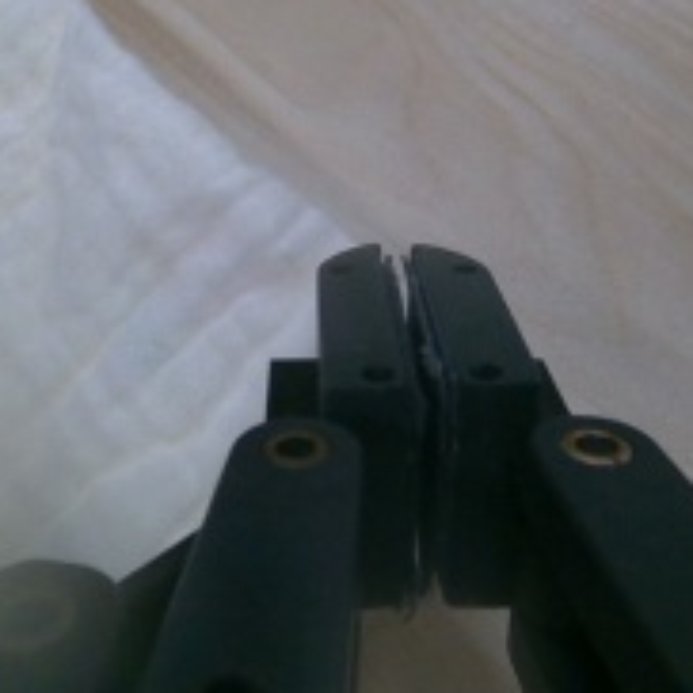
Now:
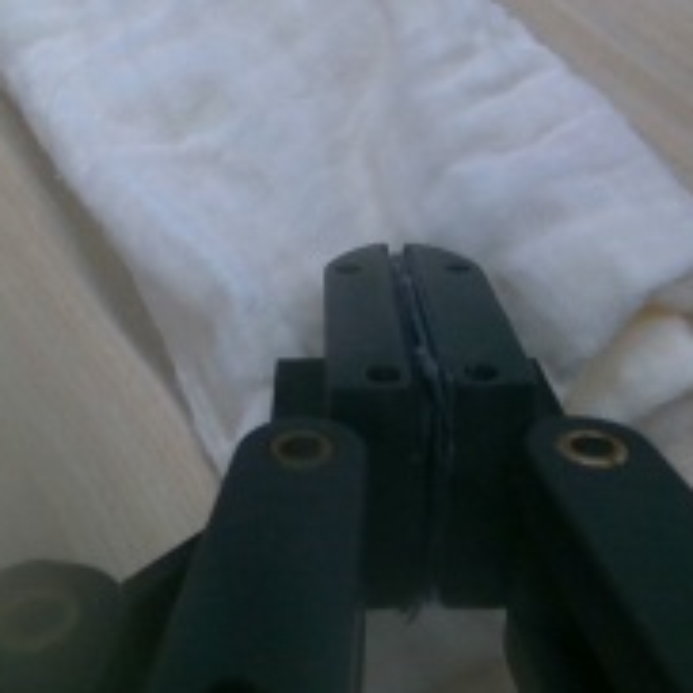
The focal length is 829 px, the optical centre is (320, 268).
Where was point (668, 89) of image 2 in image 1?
hidden
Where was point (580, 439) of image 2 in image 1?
on the gripper
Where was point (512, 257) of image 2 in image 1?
hidden
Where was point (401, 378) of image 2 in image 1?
on the gripper
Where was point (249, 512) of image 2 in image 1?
on the gripper
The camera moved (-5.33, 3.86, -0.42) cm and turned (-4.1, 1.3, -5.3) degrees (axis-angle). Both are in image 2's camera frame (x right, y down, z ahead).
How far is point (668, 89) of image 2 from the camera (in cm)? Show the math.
Same point in image 1: hidden, so can't triangulate
Estimated depth ≈ 13.3 cm
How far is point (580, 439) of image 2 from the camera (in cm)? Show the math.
Same point in image 1: it moves with the camera, so can't triangulate
Estimated depth ≈ 7.1 cm
